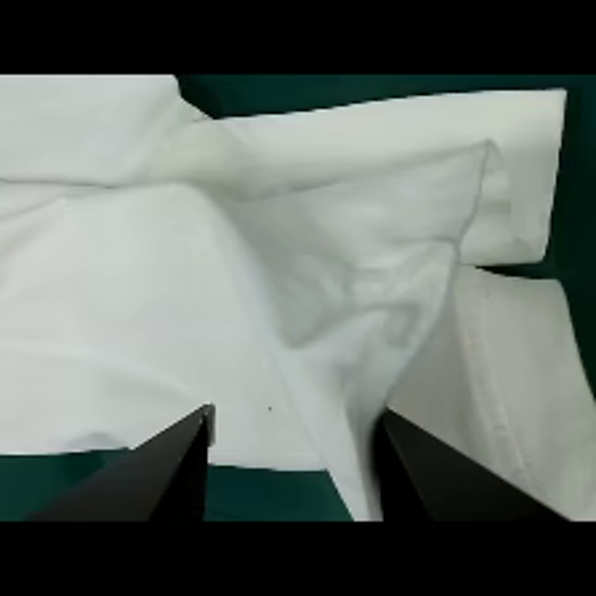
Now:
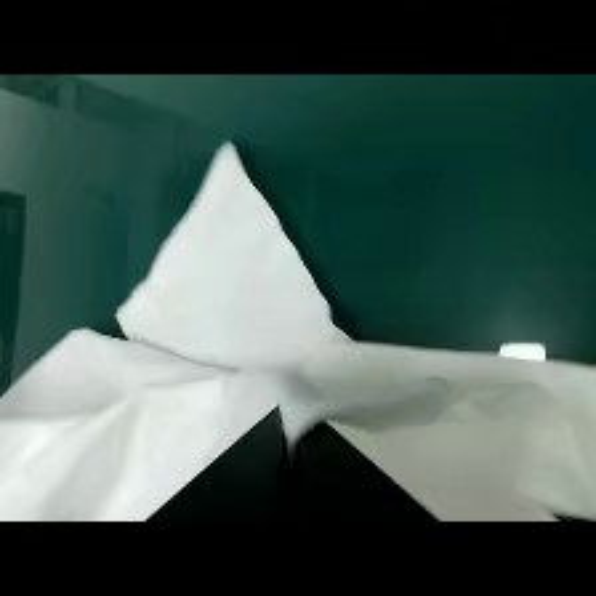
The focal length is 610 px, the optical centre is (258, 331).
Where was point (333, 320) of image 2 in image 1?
[186, 101]
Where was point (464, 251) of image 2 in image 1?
out of view
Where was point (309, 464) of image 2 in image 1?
on the gripper
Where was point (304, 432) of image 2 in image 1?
on the gripper
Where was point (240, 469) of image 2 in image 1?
on the gripper
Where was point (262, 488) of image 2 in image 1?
on the gripper
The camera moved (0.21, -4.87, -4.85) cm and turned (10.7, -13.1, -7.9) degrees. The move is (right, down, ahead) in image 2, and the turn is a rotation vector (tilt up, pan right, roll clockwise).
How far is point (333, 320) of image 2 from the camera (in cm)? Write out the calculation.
Match in image 1: (186, 101)
Lens distortion: small
Corrected for the turn = (186, 101) rotated by (-10.7, 13.1, 7.9) degrees = (349, 225)
Parallax in y = 225 - 320 = -95 px
Pixels from centre = 225 - 331 = -106 px
Depth = (focal length * move down - pixels from centre * move ahead) / parallax = (610 * (-4.87) - (-106) * (-4.85)) / (-95) = (-2970.7 - 514.1) / (-95) = -3484.8 / (-95) = 36.7 cm
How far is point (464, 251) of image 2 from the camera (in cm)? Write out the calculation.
Match in image 1: out of view, so can't triangulate
Depth ~ 31.9 cm
